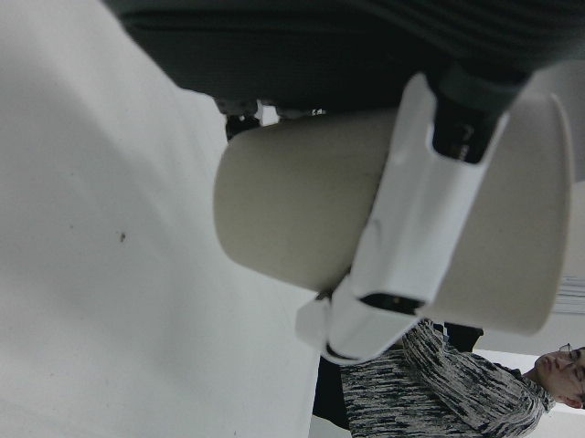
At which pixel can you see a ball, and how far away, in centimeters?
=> Not in this picture
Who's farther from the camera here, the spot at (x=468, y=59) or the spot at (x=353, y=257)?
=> The spot at (x=353, y=257)
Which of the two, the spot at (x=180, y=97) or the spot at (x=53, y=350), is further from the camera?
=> The spot at (x=180, y=97)
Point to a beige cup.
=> (x=303, y=227)
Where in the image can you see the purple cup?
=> No purple cup in view
